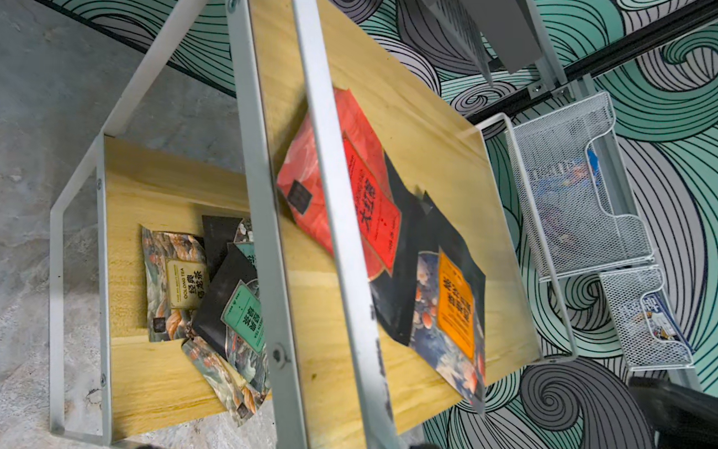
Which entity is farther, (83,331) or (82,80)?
(82,80)

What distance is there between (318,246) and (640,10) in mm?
795

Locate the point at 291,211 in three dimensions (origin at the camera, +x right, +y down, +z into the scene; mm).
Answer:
(-25, -4, 128)

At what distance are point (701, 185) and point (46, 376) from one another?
36.43 inches

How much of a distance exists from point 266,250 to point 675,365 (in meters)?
0.704

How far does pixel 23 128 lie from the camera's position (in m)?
0.331

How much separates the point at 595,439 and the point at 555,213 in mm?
377

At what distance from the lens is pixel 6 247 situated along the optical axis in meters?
0.290

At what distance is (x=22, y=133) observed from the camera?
12.97 inches

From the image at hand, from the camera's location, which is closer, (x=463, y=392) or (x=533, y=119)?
(x=463, y=392)

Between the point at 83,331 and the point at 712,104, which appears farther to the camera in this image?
the point at 712,104

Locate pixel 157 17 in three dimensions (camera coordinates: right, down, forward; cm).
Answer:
(-27.6, -26.4, 48.1)

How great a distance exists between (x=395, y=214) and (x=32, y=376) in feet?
1.143

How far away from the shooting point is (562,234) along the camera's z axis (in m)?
0.719

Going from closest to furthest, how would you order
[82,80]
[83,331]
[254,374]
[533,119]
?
[254,374] < [83,331] < [82,80] < [533,119]

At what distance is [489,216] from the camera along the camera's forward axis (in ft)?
1.108

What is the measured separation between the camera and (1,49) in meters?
0.335

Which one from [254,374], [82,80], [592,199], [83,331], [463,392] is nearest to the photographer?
[463,392]

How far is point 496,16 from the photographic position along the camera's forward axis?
413mm

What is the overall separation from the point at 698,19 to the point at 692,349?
48.1cm

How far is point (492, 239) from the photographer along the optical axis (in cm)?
32.5

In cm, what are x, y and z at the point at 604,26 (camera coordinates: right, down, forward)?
(38.7, -30.0, 72.6)

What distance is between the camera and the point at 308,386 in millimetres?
112
